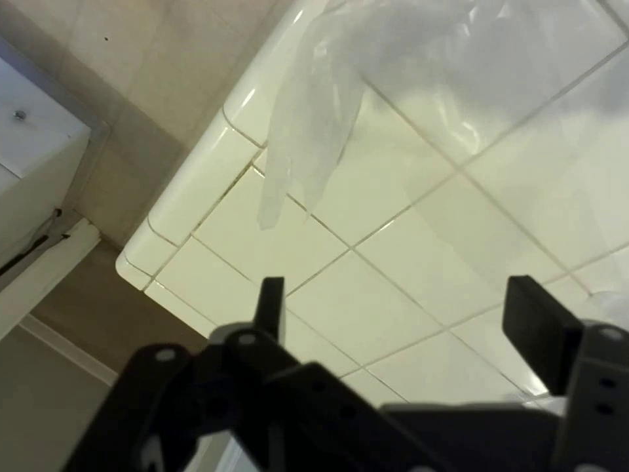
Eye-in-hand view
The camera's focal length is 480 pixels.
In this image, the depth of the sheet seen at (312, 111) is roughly 32.3 cm.
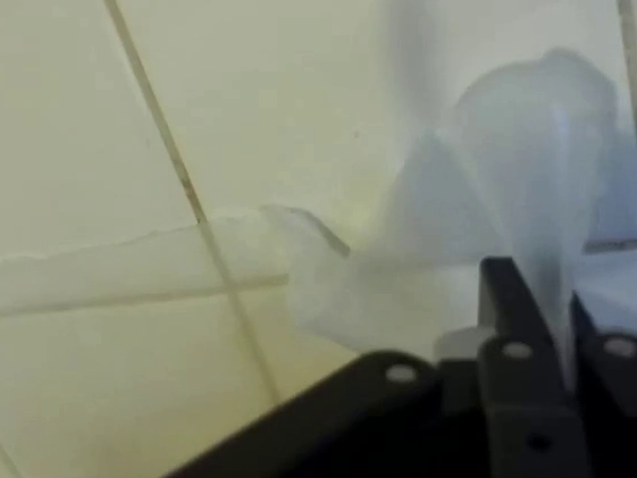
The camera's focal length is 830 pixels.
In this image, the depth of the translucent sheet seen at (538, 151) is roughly 18.1 cm.
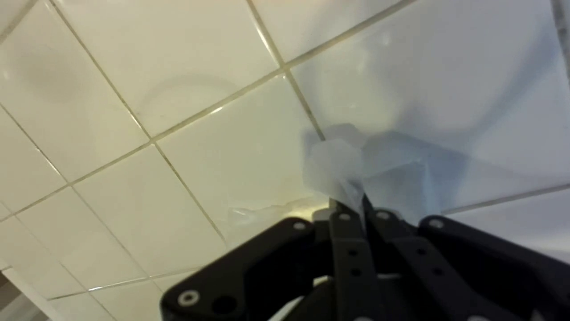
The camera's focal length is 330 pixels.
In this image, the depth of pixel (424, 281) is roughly 8.5 cm.
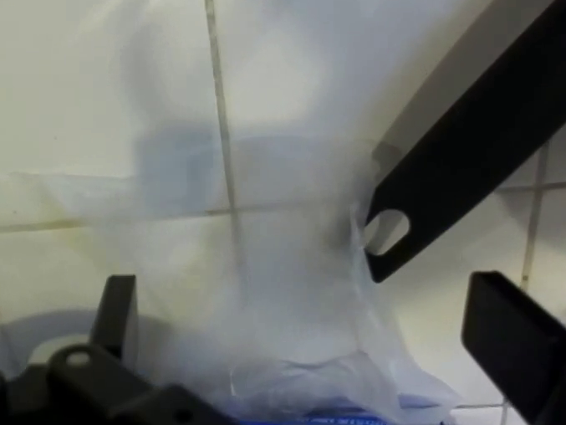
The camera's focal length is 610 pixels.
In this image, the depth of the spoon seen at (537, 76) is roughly 18.7 cm.
